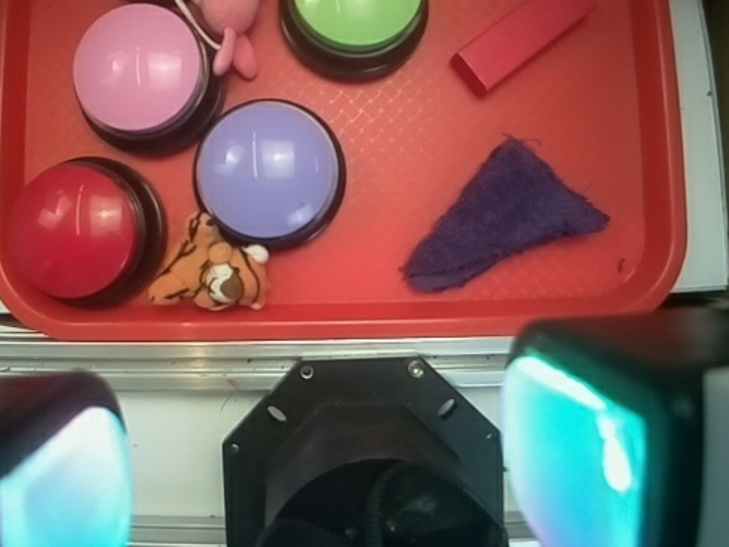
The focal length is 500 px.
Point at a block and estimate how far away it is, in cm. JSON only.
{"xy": [520, 35], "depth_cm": 28.2}
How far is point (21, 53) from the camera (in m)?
0.301
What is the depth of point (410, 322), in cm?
28.0
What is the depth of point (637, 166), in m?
0.294
